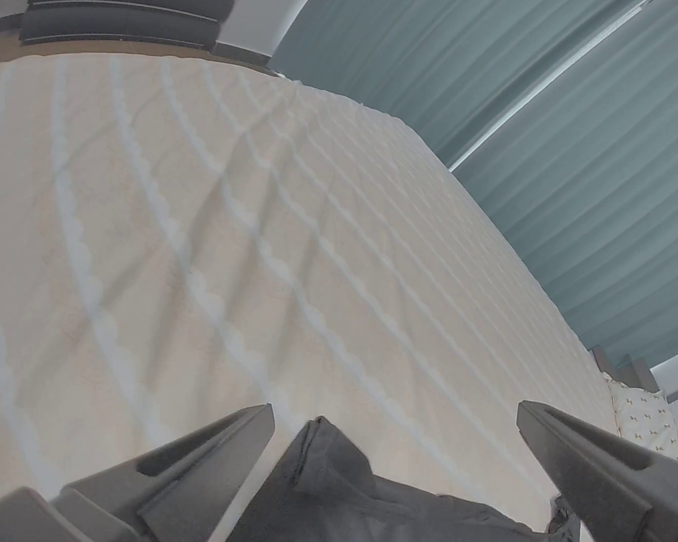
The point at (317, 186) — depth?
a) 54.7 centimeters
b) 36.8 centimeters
b
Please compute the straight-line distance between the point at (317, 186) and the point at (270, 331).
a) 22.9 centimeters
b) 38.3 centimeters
a
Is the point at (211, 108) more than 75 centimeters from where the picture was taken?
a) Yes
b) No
b
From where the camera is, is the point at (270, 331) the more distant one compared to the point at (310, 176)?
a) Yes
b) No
b
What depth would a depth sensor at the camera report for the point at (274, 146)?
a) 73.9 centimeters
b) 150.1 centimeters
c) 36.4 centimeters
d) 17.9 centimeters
c
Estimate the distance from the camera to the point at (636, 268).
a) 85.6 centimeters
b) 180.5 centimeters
a
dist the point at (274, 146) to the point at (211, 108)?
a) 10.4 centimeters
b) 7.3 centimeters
a
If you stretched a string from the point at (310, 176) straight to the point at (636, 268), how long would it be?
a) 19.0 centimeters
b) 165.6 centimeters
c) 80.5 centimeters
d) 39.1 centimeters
b
